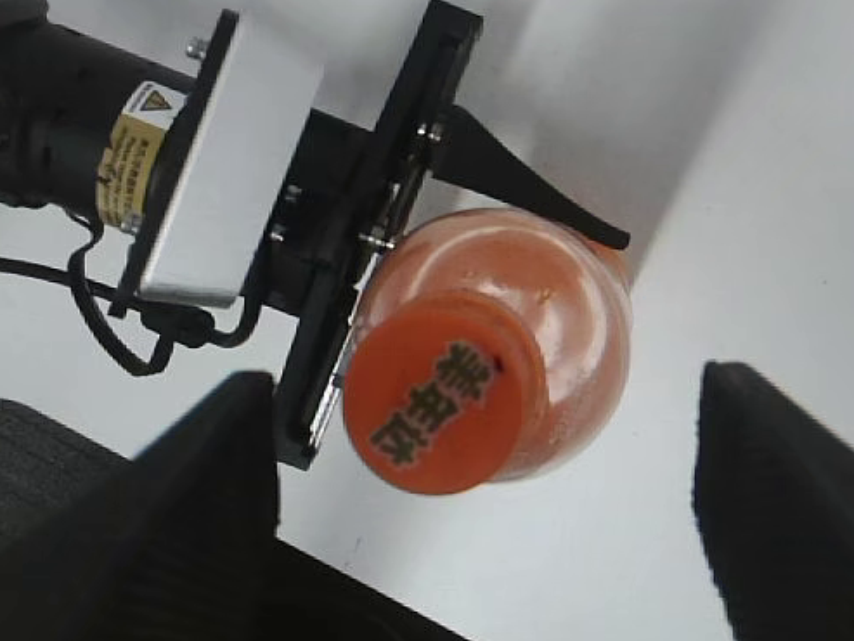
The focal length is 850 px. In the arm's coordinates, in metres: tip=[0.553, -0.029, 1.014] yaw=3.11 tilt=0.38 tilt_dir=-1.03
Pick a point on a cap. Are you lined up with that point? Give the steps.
Cap: at (444, 409)
Going straight down, the gripper lands at: (494, 426)
Error right in the picture ≈ -0.008 m
Error up in the picture ≈ 0.003 m
Picture right, in the arm's axes = (cos(yaw), sin(yaw)) = (cos(3.11), sin(3.11)) = (-1.000, 0.032)
Picture up, in the arm's axes = (-sin(yaw), cos(yaw)) = (-0.032, -1.000)
Move = error right * picture right + error up * picture up = -0.008 * (-1.000, 0.032) + 0.003 * (-0.032, -1.000) = (0.008, -0.003) m
Goal = tip + move = (0.553, -0.029) + (0.008, -0.003) = (0.561, -0.032) m
Distance to move = sqrt(0.008^2 + (-0.003)^2) = 0.009 m
Lined up (within 0.02 m)? 0.009 < 0.02, so yes
